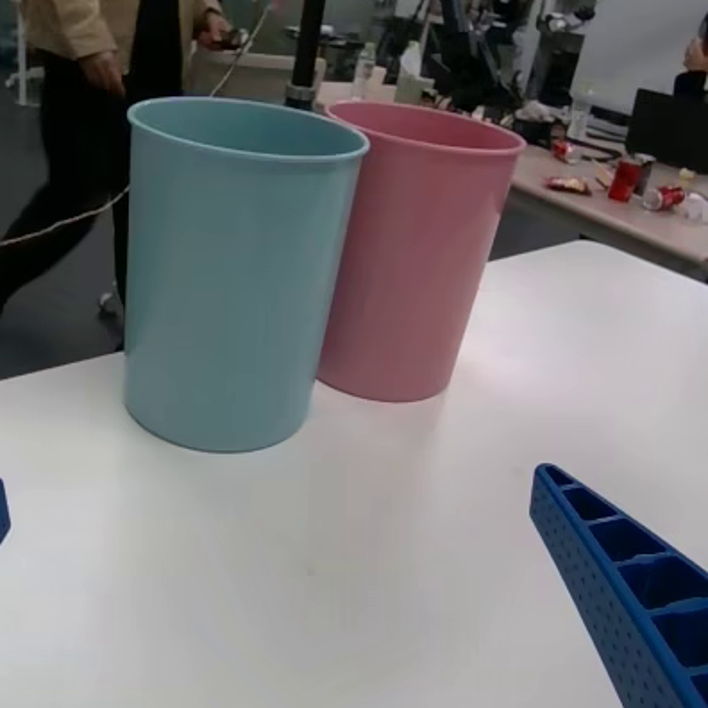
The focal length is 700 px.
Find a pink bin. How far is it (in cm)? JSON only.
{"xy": [413, 249], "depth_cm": 53.4}
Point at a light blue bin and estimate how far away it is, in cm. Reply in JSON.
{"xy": [236, 269], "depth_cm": 44.1}
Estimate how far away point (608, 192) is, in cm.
175.4
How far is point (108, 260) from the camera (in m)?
2.907
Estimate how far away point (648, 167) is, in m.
1.735
